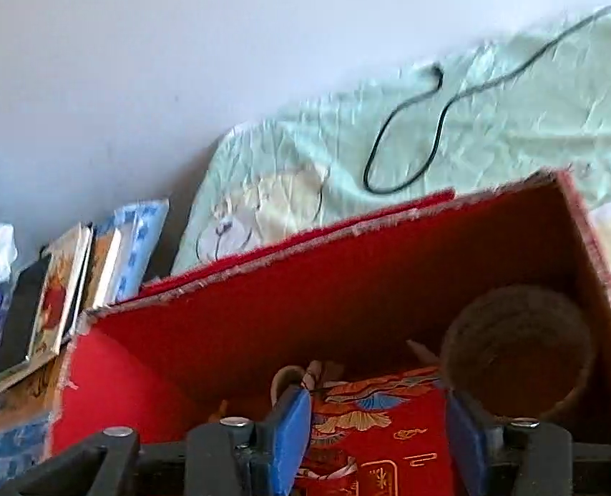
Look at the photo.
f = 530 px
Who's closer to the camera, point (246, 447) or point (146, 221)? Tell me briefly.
The nearer one is point (246, 447).
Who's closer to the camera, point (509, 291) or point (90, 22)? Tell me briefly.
The nearer one is point (509, 291).
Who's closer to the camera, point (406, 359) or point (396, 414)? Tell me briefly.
The nearer one is point (396, 414).
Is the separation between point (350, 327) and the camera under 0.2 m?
nope
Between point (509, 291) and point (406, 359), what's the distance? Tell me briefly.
Somewhere around 0.089 m.
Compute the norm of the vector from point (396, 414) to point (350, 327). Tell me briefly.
About 0.065 m.
